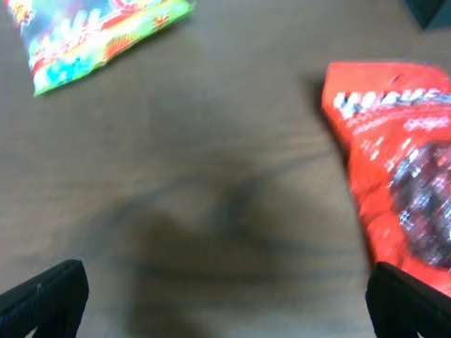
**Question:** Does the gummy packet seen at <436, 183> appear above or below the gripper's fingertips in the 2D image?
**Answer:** The gummy packet seen at <436, 183> appears above the gripper's fingertips in the 2D image.

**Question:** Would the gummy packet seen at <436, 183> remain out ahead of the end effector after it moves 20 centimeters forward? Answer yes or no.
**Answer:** No.

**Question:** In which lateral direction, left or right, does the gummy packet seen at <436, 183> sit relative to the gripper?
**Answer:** Right, as far as I can tell.

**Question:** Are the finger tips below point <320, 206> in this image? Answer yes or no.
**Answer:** Yes.

